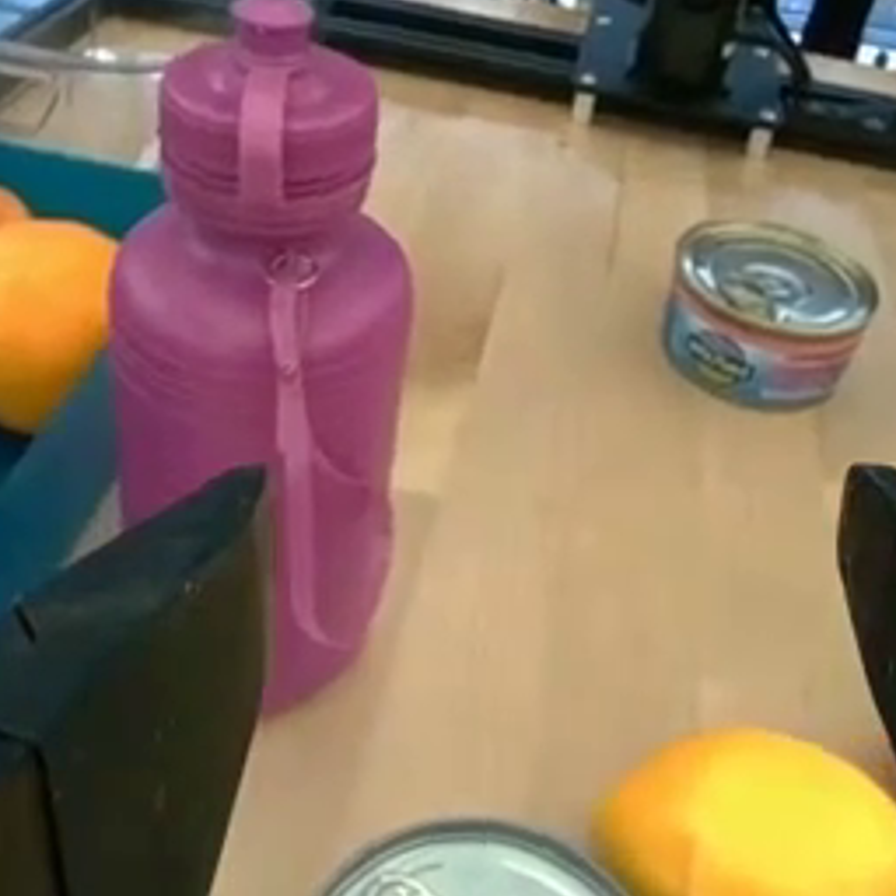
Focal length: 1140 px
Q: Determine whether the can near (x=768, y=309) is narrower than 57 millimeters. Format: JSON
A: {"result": false}
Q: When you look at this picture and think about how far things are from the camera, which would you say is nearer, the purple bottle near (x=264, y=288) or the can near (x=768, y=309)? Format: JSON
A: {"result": "purple bottle"}
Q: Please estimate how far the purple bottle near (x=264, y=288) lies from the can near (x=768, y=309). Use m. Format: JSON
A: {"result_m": 0.271}
